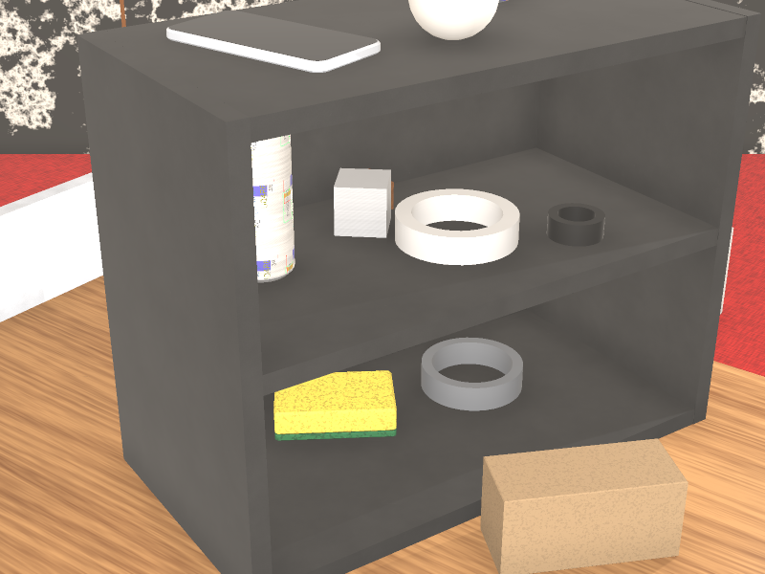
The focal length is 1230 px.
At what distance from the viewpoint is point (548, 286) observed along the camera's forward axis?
957mm

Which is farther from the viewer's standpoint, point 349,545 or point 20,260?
point 20,260

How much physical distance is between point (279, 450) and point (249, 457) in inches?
8.78

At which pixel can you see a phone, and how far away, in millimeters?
(274, 40), 876 millimeters

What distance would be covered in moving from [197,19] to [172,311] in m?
0.222

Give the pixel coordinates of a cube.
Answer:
(362,203)

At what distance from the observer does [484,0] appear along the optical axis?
2.863 ft

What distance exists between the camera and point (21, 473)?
1.069 metres

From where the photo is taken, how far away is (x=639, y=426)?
110.6 cm

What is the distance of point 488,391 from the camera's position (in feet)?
3.680

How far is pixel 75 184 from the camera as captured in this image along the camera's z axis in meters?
1.359

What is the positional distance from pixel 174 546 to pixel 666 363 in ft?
1.577

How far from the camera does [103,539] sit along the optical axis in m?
0.987

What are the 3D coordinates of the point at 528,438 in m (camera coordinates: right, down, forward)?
(0.129, 0.134, 1.088)

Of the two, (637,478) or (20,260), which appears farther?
(20,260)

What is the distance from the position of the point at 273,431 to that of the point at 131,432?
12.6 cm

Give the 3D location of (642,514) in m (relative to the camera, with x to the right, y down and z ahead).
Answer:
(0.198, 0.173, 0.942)

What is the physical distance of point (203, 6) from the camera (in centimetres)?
342.8

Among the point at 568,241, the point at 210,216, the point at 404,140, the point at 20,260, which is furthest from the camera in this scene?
the point at 20,260
